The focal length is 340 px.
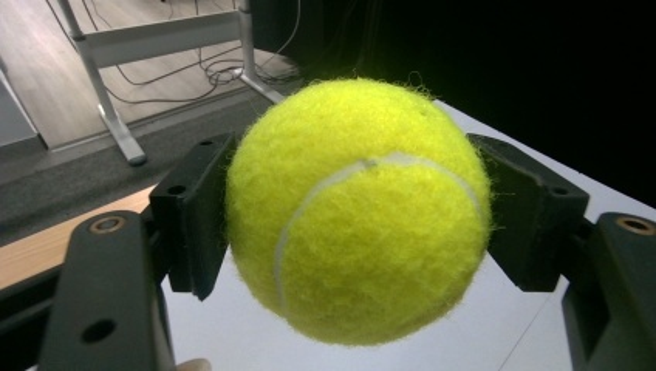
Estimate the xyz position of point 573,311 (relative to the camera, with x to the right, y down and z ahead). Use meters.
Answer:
(0.053, 0.027, 0.072)

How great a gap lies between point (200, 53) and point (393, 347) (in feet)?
8.00

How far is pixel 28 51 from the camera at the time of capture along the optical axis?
6.928 ft

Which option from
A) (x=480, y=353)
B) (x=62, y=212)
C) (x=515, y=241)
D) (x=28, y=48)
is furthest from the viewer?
(x=28, y=48)

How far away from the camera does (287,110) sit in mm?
64

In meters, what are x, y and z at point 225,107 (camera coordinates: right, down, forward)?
(-0.555, -0.424, 1.813)

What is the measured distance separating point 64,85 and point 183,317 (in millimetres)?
2156

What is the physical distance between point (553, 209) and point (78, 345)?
91 millimetres

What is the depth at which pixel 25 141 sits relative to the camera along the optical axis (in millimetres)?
1376

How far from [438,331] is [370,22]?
1409 millimetres

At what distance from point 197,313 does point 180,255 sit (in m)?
0.24

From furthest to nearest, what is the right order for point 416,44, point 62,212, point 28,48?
1. point 28,48
2. point 416,44
3. point 62,212

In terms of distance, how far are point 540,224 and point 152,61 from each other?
2523 millimetres

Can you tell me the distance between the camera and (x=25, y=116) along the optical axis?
1.34 metres

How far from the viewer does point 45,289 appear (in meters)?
0.07

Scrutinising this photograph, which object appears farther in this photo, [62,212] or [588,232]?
[62,212]

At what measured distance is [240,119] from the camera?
5.705 feet

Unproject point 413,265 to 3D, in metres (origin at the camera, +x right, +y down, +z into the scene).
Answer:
(0.014, 0.013, 0.056)

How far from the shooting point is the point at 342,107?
0.06 metres

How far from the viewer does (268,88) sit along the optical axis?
1928 mm

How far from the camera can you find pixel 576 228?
0.249 ft

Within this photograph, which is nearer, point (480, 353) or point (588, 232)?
point (588, 232)
